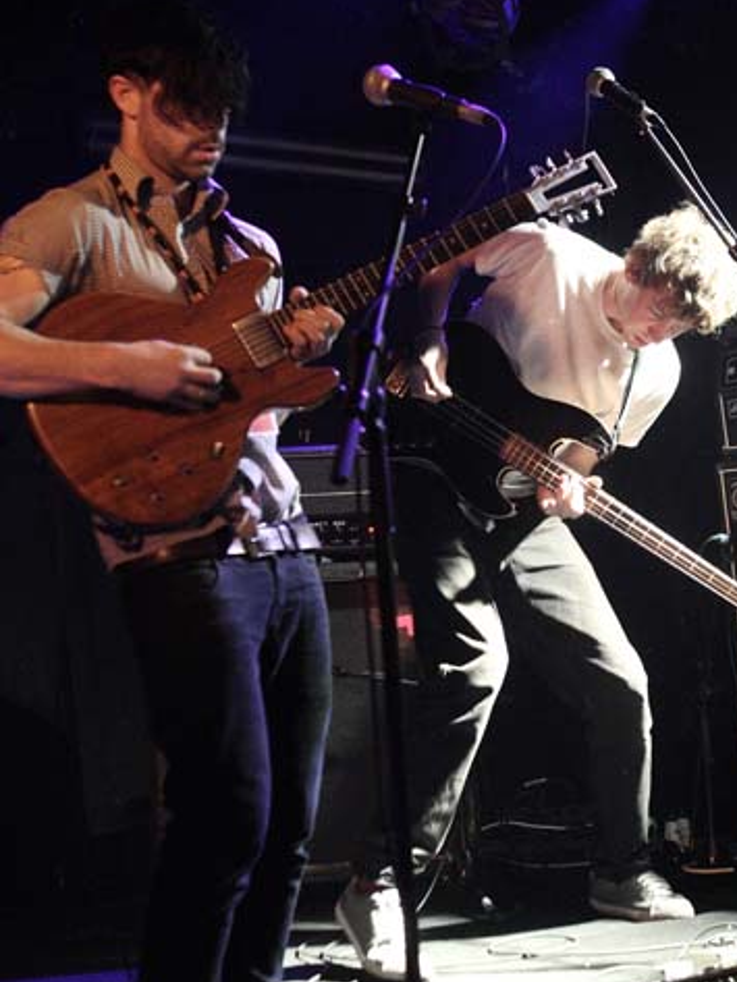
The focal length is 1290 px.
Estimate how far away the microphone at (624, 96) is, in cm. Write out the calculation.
Edges: (593, 68), (647, 118)
Actual size across the view ≈ 18.1 cm
Size in pixels = √((647 − 593)² + (118 − 68)²) = 74 px
Distance from the camera = focal length × actual size / size in pixels = 1290 × 18.1 / 74 = 315.5 cm
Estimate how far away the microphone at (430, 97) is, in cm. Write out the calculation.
Edges: (362, 88), (497, 115)
Actual size across the view ≈ 27.8 cm
Size in pixels = √((497 − 362)² + (115 − 88)²) = 138 px
Distance from the camera = focal length × actual size / size in pixels = 1290 × 27.8 / 138 = 259.9 cm
